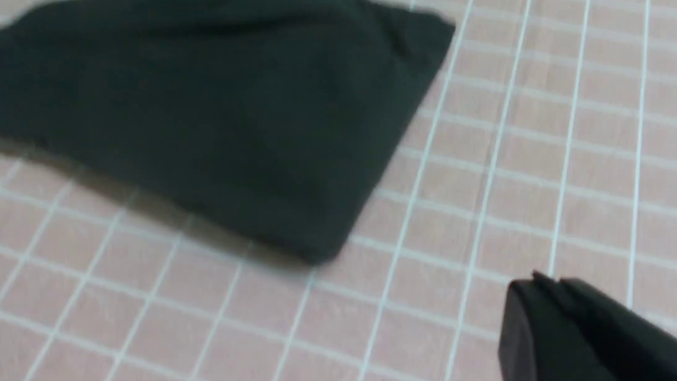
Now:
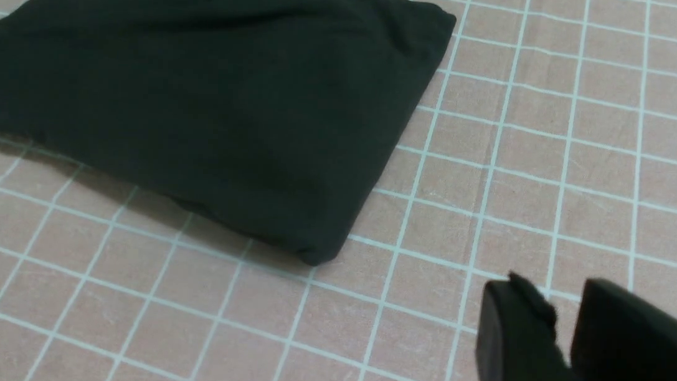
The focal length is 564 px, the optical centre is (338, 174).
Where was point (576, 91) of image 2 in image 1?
[576, 96]
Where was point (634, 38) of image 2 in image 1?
[633, 44]
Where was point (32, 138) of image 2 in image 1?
[35, 140]
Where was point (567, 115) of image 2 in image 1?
[567, 119]
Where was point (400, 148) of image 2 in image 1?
[400, 152]
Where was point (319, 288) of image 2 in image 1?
[319, 288]
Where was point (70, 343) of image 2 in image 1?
[71, 342]
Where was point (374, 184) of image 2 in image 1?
[374, 187]
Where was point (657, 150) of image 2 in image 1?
[657, 153]
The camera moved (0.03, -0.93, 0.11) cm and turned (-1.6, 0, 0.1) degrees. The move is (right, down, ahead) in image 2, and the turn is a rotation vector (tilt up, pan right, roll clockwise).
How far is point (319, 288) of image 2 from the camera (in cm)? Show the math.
In image 1: (319, 288)
Lens distortion: small
With the camera's turn undone = (319, 288) rotated by (1.6, 0, -0.1) degrees = (319, 272)
Disparity in y = 272 - 288 = -16 px
Pixels from centre = 272 - 174 = 98 px
Depth = (focal length * move down - pixels from centre * move ahead) / disparity = (564 * (-0.93) - 98 * 0.11) / (-16) = (-524.52 - 10.78) / (-16) = -535.3 / (-16) = 33.5 cm
